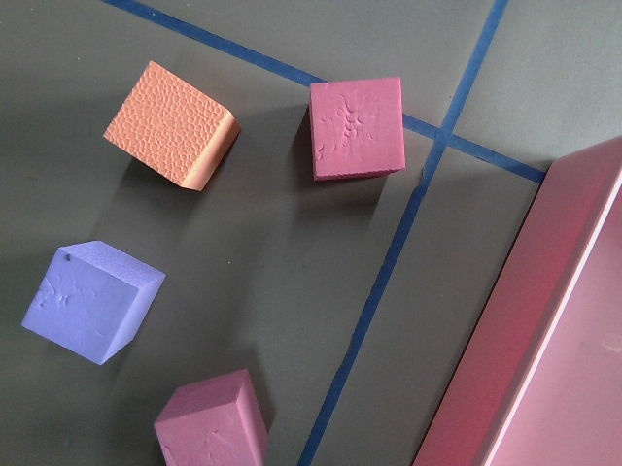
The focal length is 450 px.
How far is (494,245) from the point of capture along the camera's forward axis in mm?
362

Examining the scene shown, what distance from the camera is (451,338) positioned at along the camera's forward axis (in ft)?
1.20

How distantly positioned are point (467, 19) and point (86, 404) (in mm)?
432

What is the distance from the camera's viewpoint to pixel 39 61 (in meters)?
0.35

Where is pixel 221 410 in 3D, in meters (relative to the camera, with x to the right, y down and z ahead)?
(-0.062, 0.123, 0.308)

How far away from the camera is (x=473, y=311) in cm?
36.5

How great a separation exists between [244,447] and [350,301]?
13.1cm

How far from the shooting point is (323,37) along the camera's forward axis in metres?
0.35

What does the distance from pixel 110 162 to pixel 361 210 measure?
20.1cm

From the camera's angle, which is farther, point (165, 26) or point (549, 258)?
point (165, 26)

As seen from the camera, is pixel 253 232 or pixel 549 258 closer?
pixel 549 258

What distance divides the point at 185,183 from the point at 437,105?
0.669ft

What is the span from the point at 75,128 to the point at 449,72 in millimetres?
297

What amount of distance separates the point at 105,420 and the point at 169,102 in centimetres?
25.9

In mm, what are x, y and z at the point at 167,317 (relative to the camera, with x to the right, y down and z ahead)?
(-116, 69, 360)

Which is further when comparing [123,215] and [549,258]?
[123,215]

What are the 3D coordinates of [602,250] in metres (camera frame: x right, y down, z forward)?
(0.235, 0.016, 0.363)

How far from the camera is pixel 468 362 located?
349 millimetres

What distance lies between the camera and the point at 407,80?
35.4 centimetres

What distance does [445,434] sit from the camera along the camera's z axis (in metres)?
0.34

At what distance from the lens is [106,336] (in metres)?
0.30
